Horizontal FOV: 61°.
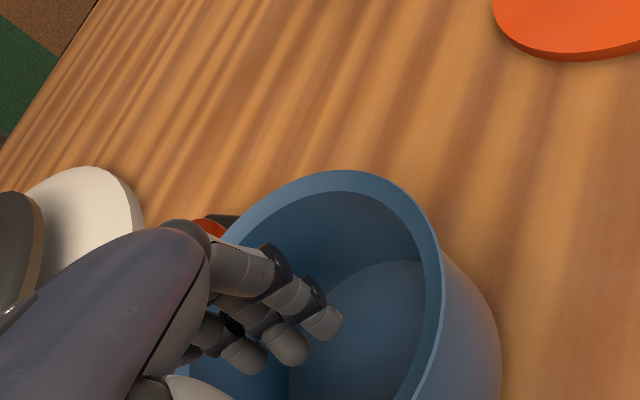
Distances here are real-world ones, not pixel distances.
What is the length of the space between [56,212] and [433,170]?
393 millimetres

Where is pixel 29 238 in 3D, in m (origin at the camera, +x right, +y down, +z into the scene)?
(-0.243, 0.032, 0.453)

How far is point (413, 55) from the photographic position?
386 mm

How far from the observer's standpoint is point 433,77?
1.189 ft

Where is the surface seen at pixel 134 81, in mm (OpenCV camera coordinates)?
(-231, -148, 675)

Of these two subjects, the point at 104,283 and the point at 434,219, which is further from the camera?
the point at 434,219

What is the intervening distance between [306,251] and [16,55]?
1456 mm

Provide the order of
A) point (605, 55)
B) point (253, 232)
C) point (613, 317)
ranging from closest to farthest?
1. point (613, 317)
2. point (253, 232)
3. point (605, 55)

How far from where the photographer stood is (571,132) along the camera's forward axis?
0.281m

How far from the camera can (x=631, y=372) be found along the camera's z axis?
0.695 ft

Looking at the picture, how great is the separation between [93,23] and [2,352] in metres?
0.956

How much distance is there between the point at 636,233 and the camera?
0.237 m

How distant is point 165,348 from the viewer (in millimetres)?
103

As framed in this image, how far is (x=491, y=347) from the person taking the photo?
226mm

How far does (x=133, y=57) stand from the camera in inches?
28.37

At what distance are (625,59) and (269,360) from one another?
247 mm

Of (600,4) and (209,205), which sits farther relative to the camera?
(209,205)

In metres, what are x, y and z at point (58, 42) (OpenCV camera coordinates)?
(-0.732, -0.441, 1.515)

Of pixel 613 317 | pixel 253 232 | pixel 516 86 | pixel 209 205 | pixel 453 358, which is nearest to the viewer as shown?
pixel 453 358

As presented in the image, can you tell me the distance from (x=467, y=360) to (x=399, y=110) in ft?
0.660

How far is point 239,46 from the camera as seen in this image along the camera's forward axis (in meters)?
0.554

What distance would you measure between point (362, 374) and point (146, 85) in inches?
19.29

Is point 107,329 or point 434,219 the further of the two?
point 434,219
